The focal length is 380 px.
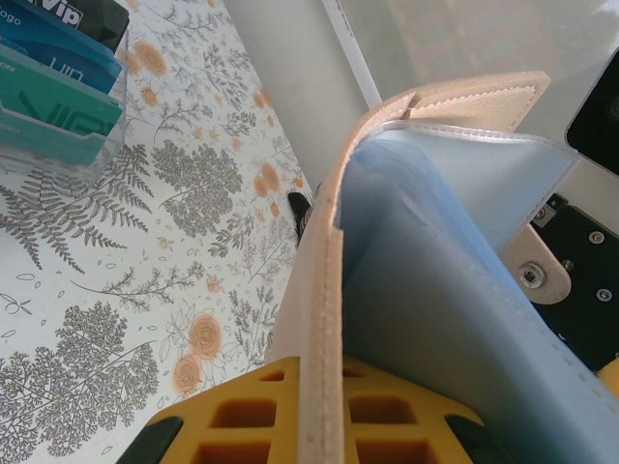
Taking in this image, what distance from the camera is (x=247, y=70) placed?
0.619m

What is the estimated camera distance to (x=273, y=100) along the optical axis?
2.354 feet

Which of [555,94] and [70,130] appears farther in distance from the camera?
[555,94]

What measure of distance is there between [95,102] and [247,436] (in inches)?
10.91

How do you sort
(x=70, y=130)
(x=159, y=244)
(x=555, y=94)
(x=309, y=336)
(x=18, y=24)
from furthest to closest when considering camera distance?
(x=555, y=94) > (x=159, y=244) > (x=70, y=130) > (x=18, y=24) > (x=309, y=336)

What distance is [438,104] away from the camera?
0.361 feet

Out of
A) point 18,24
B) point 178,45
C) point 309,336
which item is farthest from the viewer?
point 178,45

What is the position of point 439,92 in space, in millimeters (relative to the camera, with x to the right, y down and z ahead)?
(38, -39, 107)

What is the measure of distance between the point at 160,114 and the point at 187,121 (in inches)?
1.64

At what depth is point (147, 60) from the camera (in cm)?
41.0

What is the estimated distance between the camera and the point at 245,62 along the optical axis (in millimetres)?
622

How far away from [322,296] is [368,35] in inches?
27.20

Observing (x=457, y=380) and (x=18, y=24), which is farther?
(x=18, y=24)

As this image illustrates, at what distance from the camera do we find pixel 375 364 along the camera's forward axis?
3.39 inches

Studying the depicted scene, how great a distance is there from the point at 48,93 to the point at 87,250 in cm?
11.0

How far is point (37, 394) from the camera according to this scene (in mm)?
222

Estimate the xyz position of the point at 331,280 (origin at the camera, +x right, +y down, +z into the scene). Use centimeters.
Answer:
(0.4, 0.8, 6.6)

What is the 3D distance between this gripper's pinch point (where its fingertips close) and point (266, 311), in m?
0.360

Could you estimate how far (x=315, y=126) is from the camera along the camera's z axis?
2.337 ft

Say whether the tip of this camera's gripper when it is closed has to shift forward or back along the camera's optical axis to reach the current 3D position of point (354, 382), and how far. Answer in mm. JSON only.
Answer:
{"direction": "back", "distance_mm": 19}

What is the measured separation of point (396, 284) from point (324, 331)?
0.078ft

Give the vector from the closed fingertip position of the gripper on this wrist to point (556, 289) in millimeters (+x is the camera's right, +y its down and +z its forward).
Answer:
(102, -11, 63)

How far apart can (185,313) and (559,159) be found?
30.0 cm

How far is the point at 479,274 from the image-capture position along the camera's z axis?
66 mm

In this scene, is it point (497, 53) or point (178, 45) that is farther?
point (497, 53)

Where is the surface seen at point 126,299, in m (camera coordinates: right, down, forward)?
(-0.139, 0.052, 0.293)

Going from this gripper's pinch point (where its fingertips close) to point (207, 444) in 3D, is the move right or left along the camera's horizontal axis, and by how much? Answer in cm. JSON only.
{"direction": "left", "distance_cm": 1.7}
